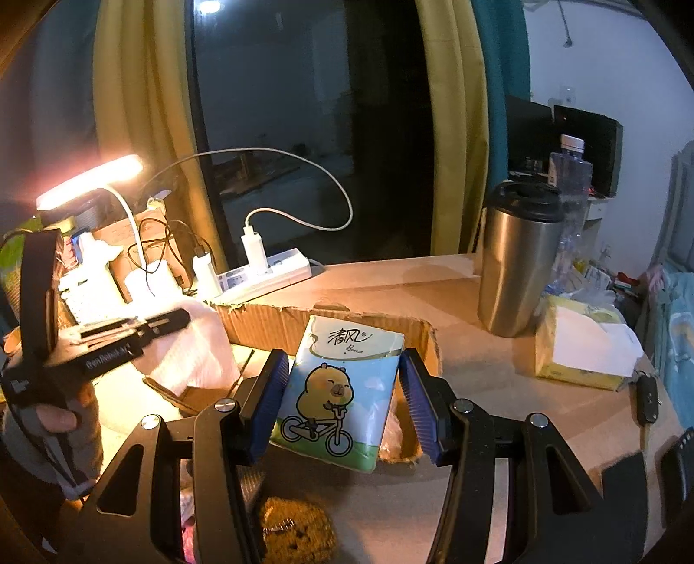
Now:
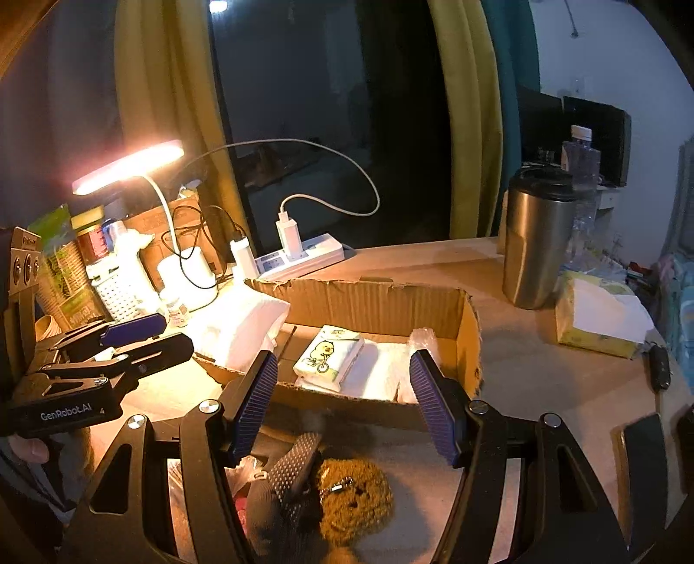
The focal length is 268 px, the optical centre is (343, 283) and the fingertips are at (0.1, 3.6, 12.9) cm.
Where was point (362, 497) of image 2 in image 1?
[302, 541]
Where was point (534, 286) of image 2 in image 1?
[512, 311]
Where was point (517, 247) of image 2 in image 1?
[494, 270]
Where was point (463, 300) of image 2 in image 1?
[427, 333]
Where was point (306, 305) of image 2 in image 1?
[261, 329]
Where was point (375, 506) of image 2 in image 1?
[315, 550]
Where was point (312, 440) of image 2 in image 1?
[256, 477]
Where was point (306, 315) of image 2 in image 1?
[262, 339]
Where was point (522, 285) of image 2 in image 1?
[498, 311]
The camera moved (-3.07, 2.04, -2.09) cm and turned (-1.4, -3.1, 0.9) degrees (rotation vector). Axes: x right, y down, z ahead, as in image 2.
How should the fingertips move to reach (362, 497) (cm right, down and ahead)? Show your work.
Same point in image 1: (302, 541)
Lens distortion: too large to triangulate
Depth ≈ 13.7 cm
Right of the camera ≈ 1.3 cm
Down from the camera ≈ 14.4 cm
From the fingertips = (right, down, depth) - fingertips = (1.3, 14.4, 13.7) - (0.1, 3.6, 12.9) = (1.2, 10.8, 0.8) cm
Is that point where the fingertips would close? no
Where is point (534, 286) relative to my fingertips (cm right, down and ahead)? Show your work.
Same point in image 1: (512, 311)
Lens distortion: too large to triangulate
Depth ≈ 26.4 cm
Right of the camera ≈ 23.1 cm
Down from the camera ≈ 0.3 cm
From the fingertips = (right, down, depth) - fingertips = (23.1, 0.3, 26.4) - (0.1, 3.6, 12.9) = (23.0, -3.3, 13.5) cm
Is that point where the fingertips would close? no
